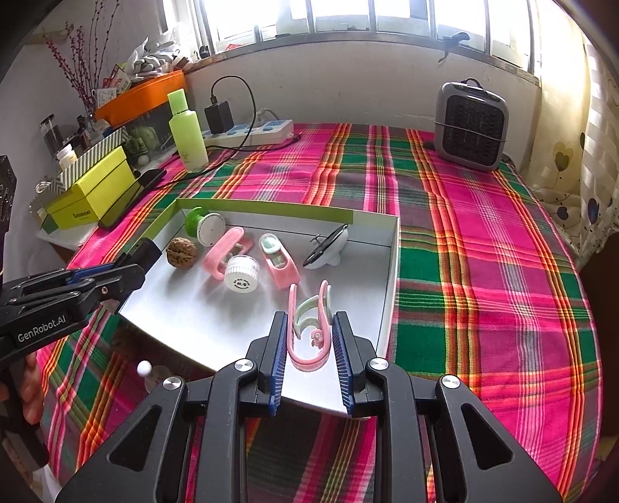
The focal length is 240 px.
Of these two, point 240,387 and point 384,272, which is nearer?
point 240,387

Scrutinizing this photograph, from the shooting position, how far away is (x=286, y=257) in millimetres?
181

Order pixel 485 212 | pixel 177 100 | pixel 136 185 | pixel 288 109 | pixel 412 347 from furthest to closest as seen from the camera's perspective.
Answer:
pixel 288 109, pixel 136 185, pixel 177 100, pixel 485 212, pixel 412 347

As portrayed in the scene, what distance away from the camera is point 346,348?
88 mm

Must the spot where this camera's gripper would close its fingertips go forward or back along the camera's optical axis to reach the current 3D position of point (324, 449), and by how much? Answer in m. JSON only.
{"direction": "back", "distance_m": 0.020}

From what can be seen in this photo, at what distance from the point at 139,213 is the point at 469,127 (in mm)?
526

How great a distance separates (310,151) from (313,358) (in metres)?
0.336

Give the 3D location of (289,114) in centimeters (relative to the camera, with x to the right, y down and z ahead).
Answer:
(-4.7, -37.3, 52.8)

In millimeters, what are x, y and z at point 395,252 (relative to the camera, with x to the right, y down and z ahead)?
(63, -6, 163)

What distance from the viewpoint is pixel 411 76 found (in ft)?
1.237

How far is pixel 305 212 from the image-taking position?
0.204 m

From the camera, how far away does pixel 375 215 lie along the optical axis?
0.183m

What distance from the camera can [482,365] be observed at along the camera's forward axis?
12.4 centimetres

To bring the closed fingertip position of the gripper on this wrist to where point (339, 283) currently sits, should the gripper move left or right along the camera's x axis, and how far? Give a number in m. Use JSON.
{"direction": "right", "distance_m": 0.024}

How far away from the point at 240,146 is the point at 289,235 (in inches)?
10.08

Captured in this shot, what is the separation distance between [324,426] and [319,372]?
37 millimetres

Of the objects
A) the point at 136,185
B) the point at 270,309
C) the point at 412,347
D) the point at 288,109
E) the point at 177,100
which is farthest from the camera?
the point at 288,109

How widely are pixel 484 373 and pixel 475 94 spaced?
34.6cm

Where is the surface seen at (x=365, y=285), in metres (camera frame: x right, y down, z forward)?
(0.045, 0.020, 0.181)

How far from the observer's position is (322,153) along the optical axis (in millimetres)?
347

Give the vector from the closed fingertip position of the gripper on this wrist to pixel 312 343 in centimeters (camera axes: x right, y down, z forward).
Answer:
(0.1, 0.5, -1.5)

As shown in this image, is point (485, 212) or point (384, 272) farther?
point (485, 212)

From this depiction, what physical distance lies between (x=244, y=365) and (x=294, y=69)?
613mm

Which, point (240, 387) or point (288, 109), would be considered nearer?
point (240, 387)

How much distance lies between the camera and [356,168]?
302 mm

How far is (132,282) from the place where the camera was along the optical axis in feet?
0.444

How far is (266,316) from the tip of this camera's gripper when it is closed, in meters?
0.055
